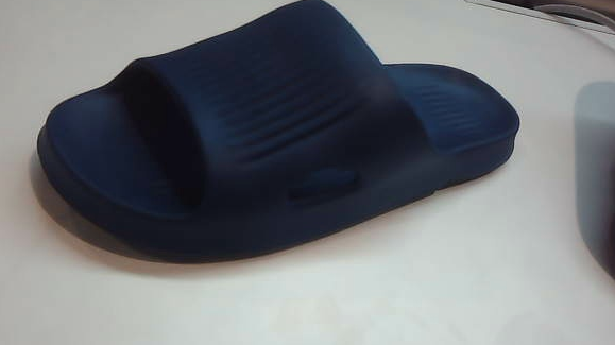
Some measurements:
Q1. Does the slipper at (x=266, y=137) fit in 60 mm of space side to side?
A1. no

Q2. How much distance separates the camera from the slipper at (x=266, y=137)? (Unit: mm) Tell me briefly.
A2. Roughly 200 mm.

